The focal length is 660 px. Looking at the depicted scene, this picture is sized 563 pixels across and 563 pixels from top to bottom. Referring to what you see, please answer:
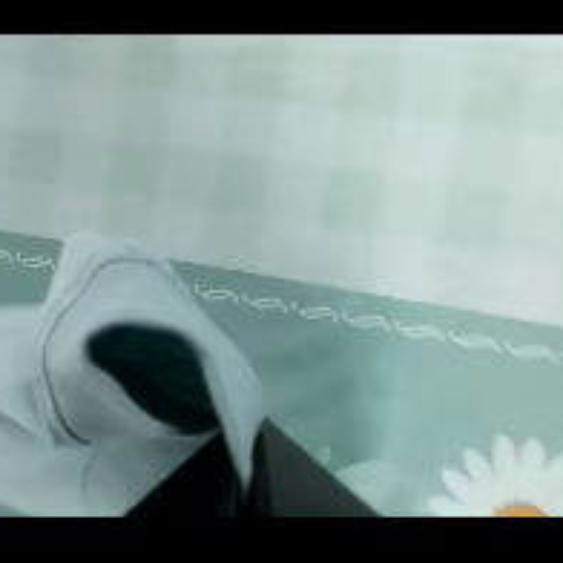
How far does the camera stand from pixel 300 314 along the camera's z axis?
45.2 cm

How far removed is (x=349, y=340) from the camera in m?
0.45

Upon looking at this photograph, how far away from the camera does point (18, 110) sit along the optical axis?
1.580ft

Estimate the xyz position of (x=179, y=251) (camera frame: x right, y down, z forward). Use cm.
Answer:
(-7.3, -2.2, 46.7)

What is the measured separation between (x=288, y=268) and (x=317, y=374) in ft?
0.25

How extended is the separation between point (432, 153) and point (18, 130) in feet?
0.97

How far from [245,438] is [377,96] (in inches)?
12.79

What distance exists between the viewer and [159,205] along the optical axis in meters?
0.47

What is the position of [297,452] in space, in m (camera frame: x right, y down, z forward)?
(0.004, 0.044, 0.167)

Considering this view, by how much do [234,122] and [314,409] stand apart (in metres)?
0.21

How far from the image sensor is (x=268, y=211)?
45.9 centimetres

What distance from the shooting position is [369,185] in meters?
0.45

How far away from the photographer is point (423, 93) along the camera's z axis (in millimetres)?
447

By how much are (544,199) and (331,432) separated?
8.01 inches

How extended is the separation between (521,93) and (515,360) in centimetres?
17.1

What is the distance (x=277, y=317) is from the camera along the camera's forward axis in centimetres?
45.5

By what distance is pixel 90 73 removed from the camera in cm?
47.5

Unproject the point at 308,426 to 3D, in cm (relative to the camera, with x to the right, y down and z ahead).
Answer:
(1.9, 9.9, 44.8)
